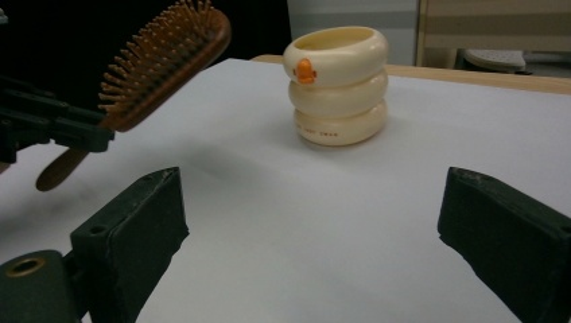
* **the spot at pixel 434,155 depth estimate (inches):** 11
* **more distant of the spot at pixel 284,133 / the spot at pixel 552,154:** spot at pixel 284,133
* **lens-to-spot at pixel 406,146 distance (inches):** 11
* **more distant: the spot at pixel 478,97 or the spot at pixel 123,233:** spot at pixel 478,97
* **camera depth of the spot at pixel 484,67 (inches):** 65
